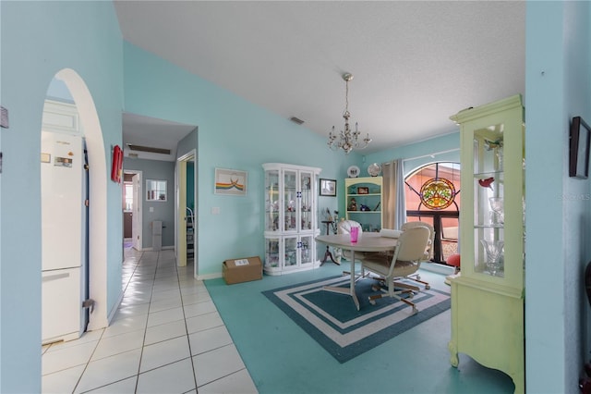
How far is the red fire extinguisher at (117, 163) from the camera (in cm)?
233.6
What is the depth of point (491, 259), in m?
1.507
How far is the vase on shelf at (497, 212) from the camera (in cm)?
151.0
